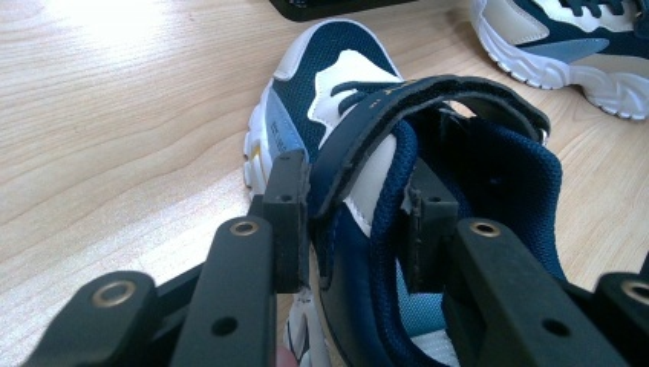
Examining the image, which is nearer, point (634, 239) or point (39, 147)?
point (39, 147)

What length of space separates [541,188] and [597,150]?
267mm

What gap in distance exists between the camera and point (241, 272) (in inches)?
2.43

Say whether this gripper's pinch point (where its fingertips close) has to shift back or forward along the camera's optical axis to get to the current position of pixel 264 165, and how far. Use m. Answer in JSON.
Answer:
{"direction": "forward", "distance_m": 0.033}

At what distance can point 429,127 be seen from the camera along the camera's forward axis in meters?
0.114

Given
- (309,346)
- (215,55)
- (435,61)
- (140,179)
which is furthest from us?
(435,61)

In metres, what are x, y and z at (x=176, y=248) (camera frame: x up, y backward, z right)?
(-0.028, -0.143, -0.064)

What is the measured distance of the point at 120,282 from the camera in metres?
0.060

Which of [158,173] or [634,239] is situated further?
[634,239]

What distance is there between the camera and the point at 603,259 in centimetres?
22.2

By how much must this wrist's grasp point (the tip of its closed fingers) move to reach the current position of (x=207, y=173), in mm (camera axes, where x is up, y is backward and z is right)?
(0, -58, -63)

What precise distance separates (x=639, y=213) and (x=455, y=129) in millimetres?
258

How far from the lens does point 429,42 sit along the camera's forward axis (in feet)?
0.963

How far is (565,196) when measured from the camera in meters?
0.243

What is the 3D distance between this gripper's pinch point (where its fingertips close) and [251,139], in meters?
0.070

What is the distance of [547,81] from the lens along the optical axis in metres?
0.307

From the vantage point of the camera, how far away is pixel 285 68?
16.1cm

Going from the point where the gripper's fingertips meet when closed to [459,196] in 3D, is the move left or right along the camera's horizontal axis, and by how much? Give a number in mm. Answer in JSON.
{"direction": "right", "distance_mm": 43}

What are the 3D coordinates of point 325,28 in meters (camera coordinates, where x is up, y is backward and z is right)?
(0.082, -0.174, 0.000)

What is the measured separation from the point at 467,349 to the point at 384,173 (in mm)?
43

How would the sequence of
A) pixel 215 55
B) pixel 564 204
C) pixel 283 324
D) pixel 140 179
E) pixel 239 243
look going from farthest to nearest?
pixel 564 204, pixel 215 55, pixel 140 179, pixel 283 324, pixel 239 243

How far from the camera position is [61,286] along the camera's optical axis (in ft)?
0.407

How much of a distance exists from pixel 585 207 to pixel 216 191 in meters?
0.260

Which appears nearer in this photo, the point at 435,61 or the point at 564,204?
the point at 564,204

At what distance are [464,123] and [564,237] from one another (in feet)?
0.560

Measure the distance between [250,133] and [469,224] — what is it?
0.403 ft

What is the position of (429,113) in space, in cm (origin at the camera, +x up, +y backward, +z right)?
(2.3, -11.0, 3.5)
